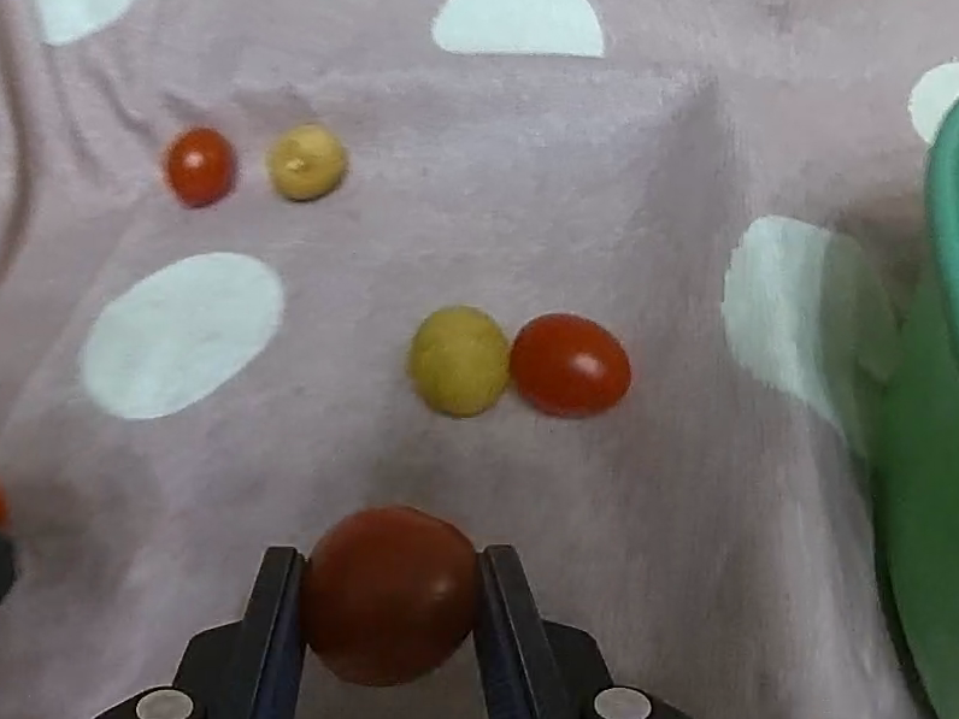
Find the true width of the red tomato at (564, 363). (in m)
0.03 m
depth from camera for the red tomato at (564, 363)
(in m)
0.17 m
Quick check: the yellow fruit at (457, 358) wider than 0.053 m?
Nope
